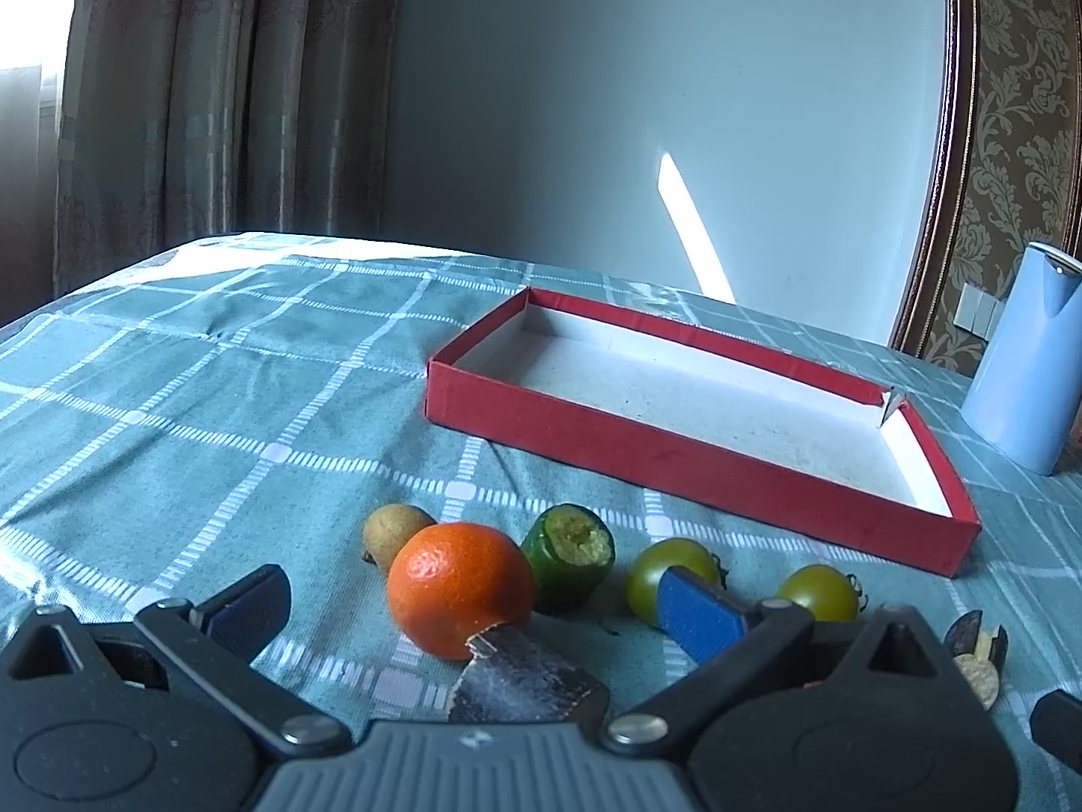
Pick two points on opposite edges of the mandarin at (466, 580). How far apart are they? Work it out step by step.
True size: about 4.4 cm
Edge pixels: (396, 624), (519, 547)
Apparent size = sqrt((519 - 396)^2 + (624 - 547)^2) = 145 px
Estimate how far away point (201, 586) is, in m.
0.174
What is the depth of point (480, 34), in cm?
103.5
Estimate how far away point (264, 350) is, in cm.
35.2
